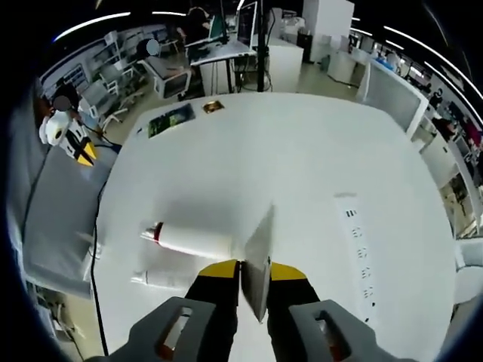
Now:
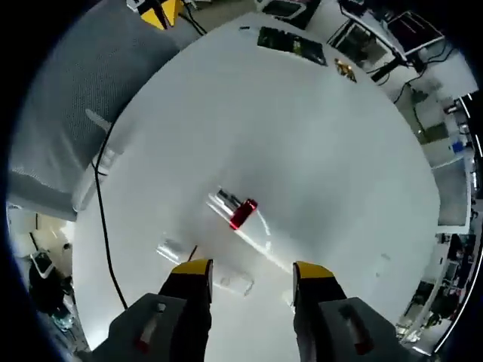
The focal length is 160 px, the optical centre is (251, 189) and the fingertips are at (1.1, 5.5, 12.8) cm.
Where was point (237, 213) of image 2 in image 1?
[155, 234]
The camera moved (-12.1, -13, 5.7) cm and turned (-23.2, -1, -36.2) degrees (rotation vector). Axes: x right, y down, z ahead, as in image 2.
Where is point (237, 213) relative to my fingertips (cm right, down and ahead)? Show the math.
In image 1: (155, 234)
Lens distortion: large, but it mostly cancels out here
With the camera's turn undone = (155, 234) rotated by (23.2, 1, 36.2) degrees = (167, 105)
Parallax in y = 105 - 213 = -108 px
Pixels from centre = 105 - 189 = -84 px
Depth = (focal length * move down - pixels from centre * move ahead) / parallax = (160 * (-13) - (-84) * 5.7) / (-108) = (-2080 - (-478.8)) / (-108) = -1601.2 / (-108) = 14.8 cm
Right of the camera = (x - centre x) * depth / focal length = (237 - 251) * 14.8 / 160 = -1.3 cm
Down from the camera = (y - centre y) * depth / focal length = (213 - 189) * 14.8 / 160 = 2.2 cm
From the fingertips = (right, down, depth) - fingertips = (-1.3, 2.2, 14.8) - (1.1, 5.5, 12.8) = (-2.4, -3.3, 2.0) cm
Between the fingers? no
